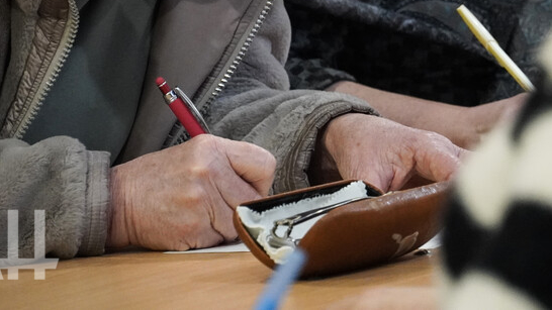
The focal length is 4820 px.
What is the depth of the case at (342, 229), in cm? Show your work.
Opposite edges: (235, 229), (449, 187)
Physical size ≈ 16.1 cm
Size in pixels = √((449 − 235)² + (229 − 187)²) = 218 px
Distance from the camera = focal length × physical size ÷ size in pixels = 4820 × 16.1 ÷ 218 = 356.0 cm
